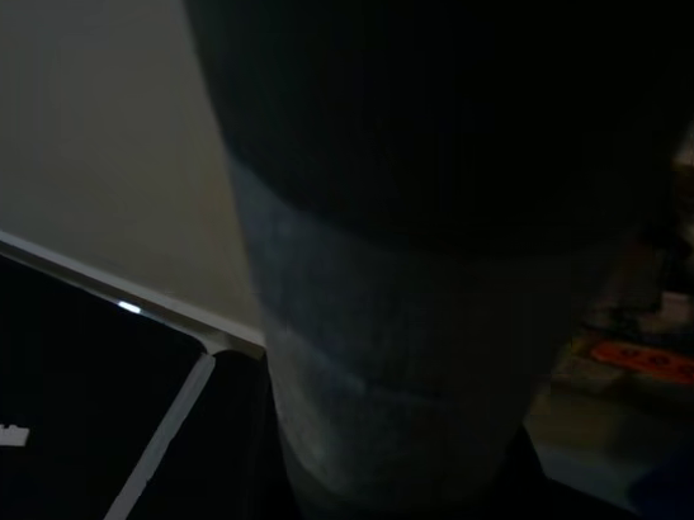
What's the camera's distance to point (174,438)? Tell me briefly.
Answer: The camera is 67.0 centimeters from point (174,438).
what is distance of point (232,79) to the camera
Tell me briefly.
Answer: Maybe 4.8 centimeters.
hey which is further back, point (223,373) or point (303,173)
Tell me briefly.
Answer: Point (223,373) is the farther one.
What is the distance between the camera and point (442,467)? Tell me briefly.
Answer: Looks like 6.0 centimeters.
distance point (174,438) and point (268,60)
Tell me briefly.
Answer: About 70.3 centimeters.
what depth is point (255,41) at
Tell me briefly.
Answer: 4.6 centimeters.
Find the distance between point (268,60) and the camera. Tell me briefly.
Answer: Close to 5.4 centimeters.
